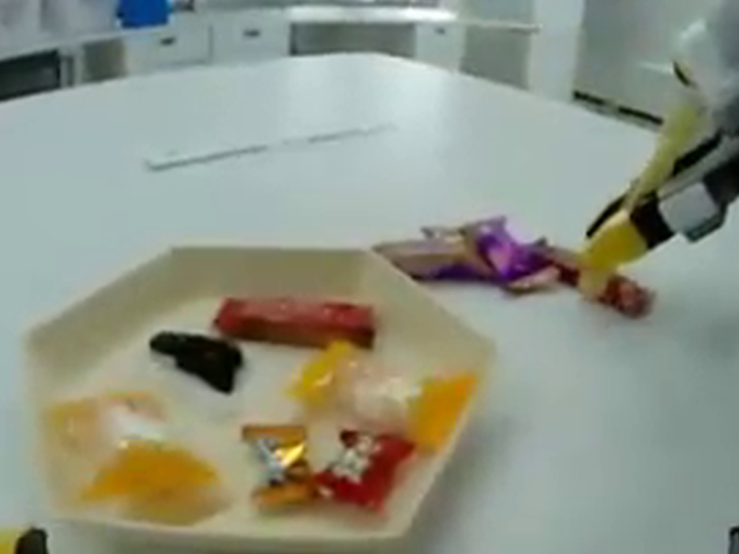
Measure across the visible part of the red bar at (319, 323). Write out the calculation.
Real size ≈ 8.6 cm
Opposite edges: (214, 323), (377, 323)
Size in pixels = 377 - 214 = 163 px
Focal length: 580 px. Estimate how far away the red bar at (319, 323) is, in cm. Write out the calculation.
Depth = focal length * real size / size in pixels = 580 * 8.6 / 163 = 30.6 cm
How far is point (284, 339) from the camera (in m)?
0.292
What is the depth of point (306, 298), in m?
0.329
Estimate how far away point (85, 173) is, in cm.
52.9
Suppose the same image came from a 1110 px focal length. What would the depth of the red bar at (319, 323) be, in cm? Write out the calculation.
Depth = focal length * real size / size in pixels = 1110 * 8.6 / 163 = 58.6 cm
